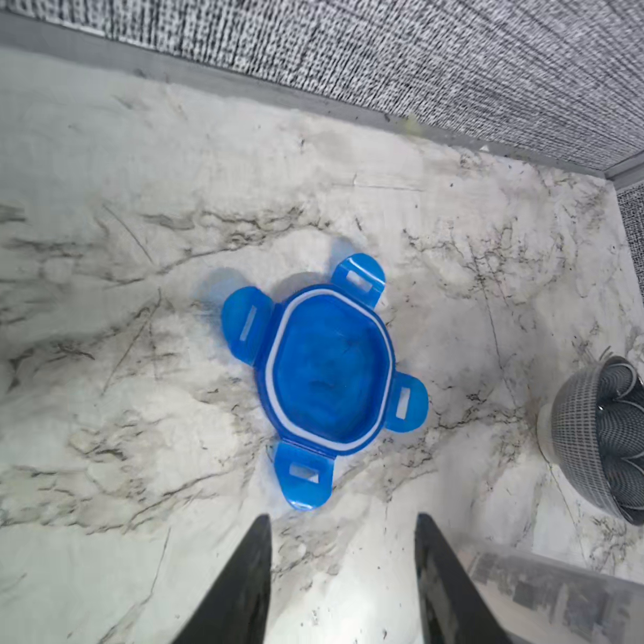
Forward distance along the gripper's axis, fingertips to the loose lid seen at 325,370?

Around 98 mm.

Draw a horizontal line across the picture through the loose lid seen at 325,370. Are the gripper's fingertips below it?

Yes.

